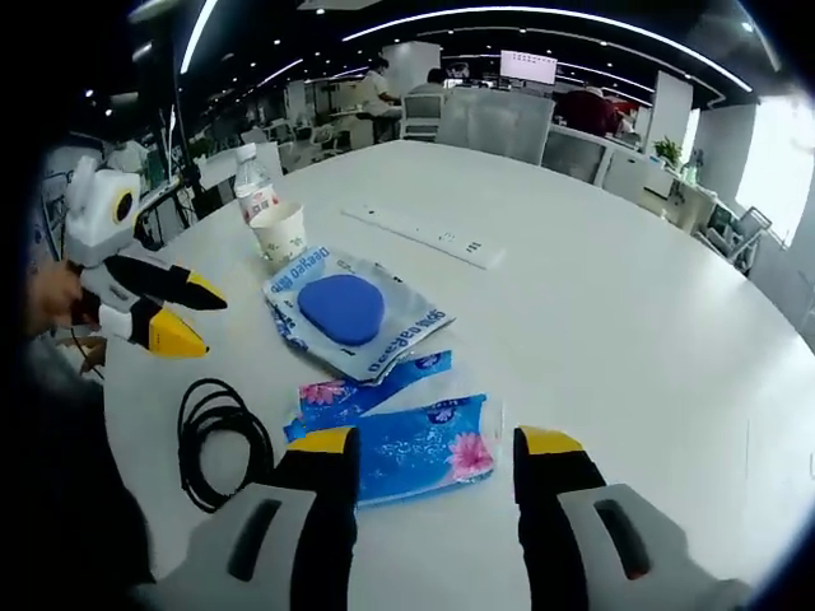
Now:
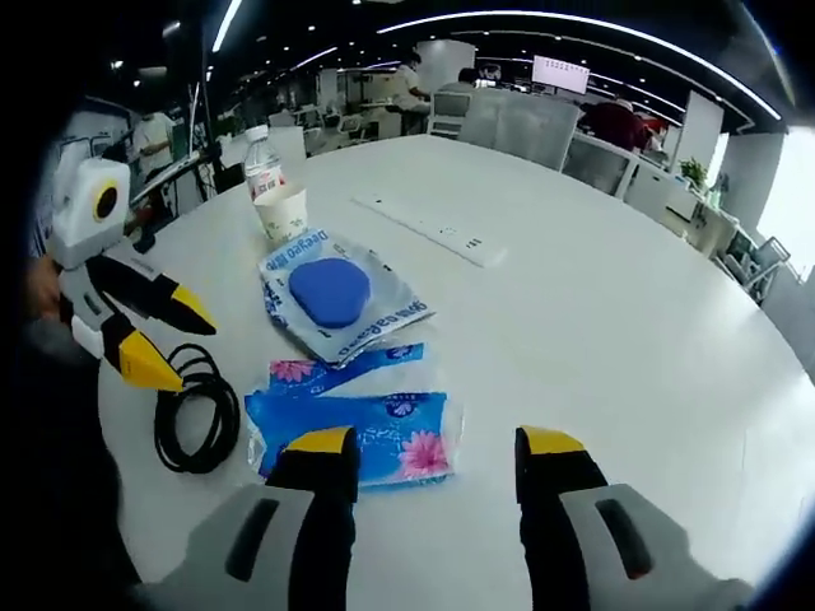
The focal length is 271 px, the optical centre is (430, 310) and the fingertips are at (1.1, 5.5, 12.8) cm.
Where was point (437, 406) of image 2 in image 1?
[476, 408]
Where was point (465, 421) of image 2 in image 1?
[504, 417]
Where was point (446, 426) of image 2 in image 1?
[485, 425]
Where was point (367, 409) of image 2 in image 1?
[408, 419]
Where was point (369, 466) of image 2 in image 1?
[421, 472]
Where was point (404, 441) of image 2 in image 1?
[450, 444]
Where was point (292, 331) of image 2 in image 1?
[313, 353]
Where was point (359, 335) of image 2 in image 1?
[386, 349]
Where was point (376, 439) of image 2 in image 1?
[422, 446]
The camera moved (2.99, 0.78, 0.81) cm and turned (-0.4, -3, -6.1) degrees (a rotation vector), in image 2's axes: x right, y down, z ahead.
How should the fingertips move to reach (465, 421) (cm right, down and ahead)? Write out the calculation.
Match in image 1: (504, 417)
Lens distortion: too large to triangulate
Depth by eye: about 19.3 cm
Right of the camera: about 2.7 cm
Down from the camera: about 8.6 cm
From the fingertips = (right, down, depth) - fingertips = (2.7, 8.6, 19.3) - (1.1, 5.5, 12.8) = (1.6, 3.1, 6.5) cm
Would closing now pinch that exact spot? no
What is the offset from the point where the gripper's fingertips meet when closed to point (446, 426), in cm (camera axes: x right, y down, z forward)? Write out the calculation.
Match in image 1: (485, 425)
Lens distortion: small
Without the rotation = (485, 425) rotated by (0.4, 3, 6.1) degrees = (487, 430)
Disparity in x = 487 - 446 = 41 px
Pixels from centre = 487 - 430 = 57 px
Depth = (focal length * move right - pixels from centre * move ahead) / disparity = (271 * 2.99 - 57 * 0.81) / 41 = (810.29 - 46.17) / 41 = 764.12 / 41 = 18.6 cm
Right of the camera: about 1.2 cm
Down from the camera: about 8.6 cm
From the fingertips = (right, down, depth) - fingertips = (1.2, 8.6, 18.6) - (1.1, 5.5, 12.8) = (0.1, 3.1, 5.8) cm
Would closing now pinch that exact spot? no
